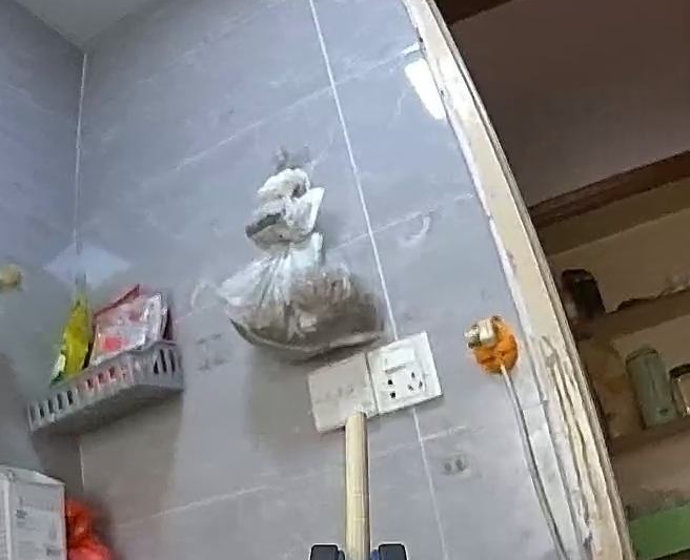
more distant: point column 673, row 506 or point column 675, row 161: Point column 675, row 161.
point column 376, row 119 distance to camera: 0.98m.
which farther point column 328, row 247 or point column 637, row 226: Point column 637, row 226.
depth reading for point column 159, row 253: 1.08m.
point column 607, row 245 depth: 2.14m.
